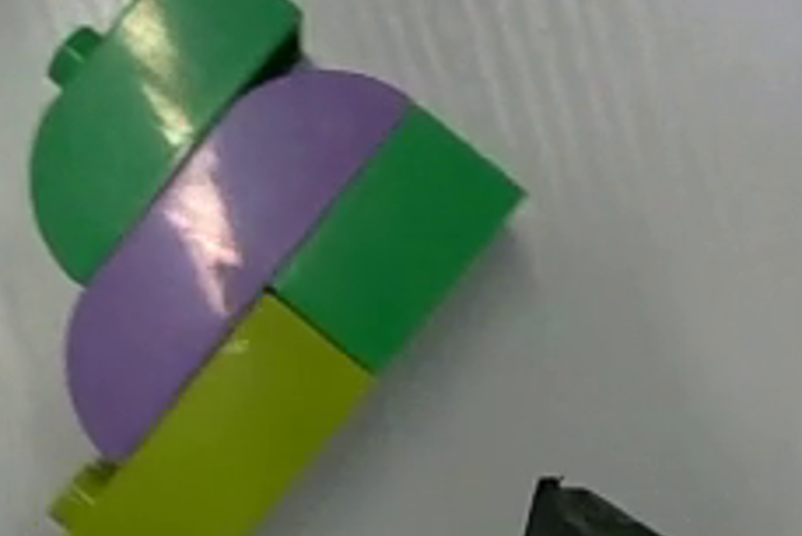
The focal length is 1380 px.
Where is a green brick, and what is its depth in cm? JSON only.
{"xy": [425, 204], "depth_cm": 18.1}
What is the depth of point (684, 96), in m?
0.210
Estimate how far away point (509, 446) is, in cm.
21.3
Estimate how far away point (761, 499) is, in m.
0.211
